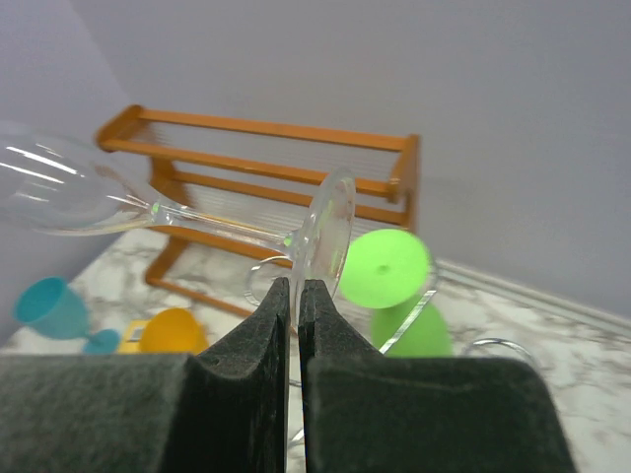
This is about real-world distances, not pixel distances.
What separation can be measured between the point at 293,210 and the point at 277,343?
0.690 meters

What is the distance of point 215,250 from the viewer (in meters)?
0.825

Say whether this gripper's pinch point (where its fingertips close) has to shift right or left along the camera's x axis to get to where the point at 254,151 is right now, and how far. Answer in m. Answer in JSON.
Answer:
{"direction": "left", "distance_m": 0.088}

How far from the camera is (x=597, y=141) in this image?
1.452ft

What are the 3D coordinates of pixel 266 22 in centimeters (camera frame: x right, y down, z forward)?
(-7.4, -31.4, 55.9)

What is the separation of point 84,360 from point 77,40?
93.9 cm

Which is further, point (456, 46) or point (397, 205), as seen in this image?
point (397, 205)

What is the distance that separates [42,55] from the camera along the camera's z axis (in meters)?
0.713

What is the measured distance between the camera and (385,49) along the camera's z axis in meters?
0.499

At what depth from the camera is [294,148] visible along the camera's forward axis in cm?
56.6

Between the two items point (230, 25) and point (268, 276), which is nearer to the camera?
point (230, 25)

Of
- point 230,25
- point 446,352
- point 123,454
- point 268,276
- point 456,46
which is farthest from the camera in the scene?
point 268,276

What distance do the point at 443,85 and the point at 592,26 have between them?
6.31 inches

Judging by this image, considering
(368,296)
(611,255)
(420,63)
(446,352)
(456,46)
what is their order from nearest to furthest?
(368,296), (446,352), (456,46), (420,63), (611,255)

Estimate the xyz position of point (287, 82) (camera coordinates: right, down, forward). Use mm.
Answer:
(-48, -249, 618)

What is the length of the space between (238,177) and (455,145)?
0.393m

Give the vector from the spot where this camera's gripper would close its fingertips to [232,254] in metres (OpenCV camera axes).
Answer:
(-0.171, 0.016, 0.660)

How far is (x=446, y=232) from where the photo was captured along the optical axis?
667 mm

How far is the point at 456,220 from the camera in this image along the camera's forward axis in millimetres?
637

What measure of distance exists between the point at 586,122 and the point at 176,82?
26.91 inches

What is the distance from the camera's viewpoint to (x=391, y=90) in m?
0.535

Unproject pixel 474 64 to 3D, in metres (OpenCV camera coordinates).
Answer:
(0.186, -0.205, 0.454)

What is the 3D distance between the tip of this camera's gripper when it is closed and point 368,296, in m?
0.156

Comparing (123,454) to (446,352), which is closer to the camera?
(123,454)

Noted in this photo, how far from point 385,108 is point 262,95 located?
227mm

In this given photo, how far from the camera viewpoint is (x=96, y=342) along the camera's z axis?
70.2 cm

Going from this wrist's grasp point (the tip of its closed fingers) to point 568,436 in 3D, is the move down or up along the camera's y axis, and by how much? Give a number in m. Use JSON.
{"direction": "down", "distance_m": 0.239}
